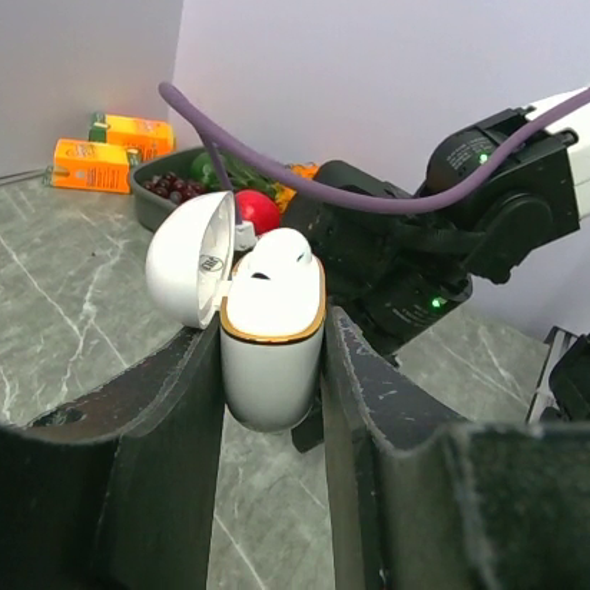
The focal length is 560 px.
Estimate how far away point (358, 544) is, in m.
0.06
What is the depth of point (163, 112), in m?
0.99
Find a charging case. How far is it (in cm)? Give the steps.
Location: (268, 300)
Edges: (184, 204), (314, 392)
Size in pixels = sqrt((314 - 184)**2 + (392 - 204)**2) = 229 px
True size ~ 5.2 cm
Depth = focal length * true size / size in pixels = 560 * 5.2 / 229 = 12.7 cm
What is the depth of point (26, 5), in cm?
70.9
